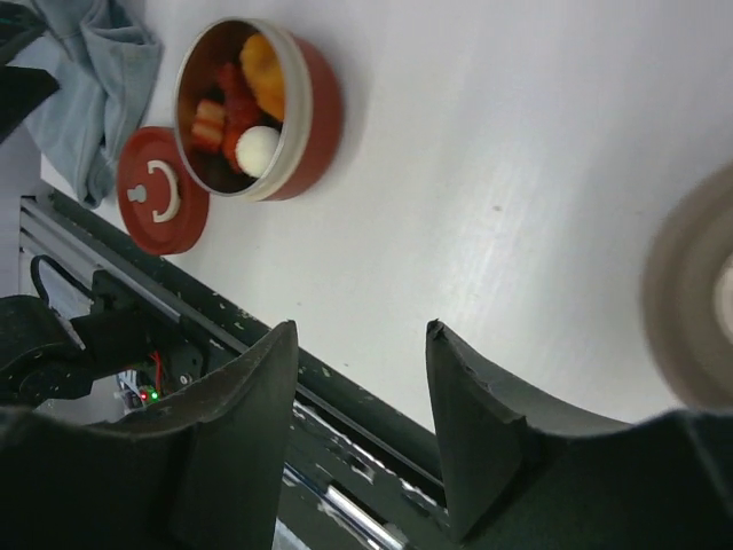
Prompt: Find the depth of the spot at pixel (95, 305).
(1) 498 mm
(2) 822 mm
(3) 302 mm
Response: (1)

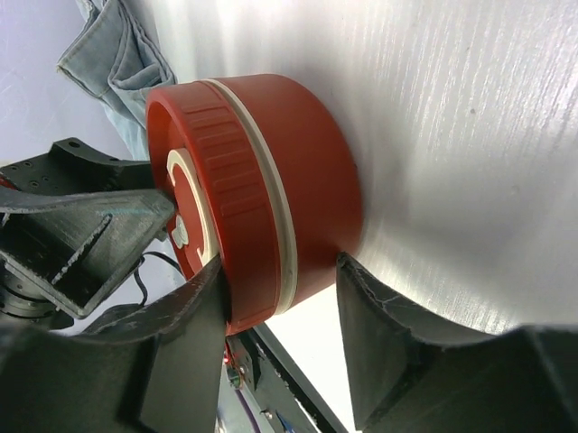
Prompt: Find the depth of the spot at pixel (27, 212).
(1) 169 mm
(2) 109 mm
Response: (1)

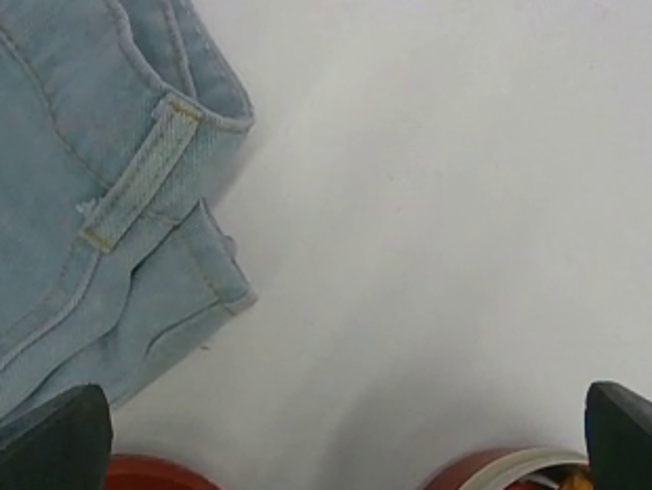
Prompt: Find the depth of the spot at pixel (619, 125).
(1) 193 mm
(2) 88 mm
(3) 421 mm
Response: (3)

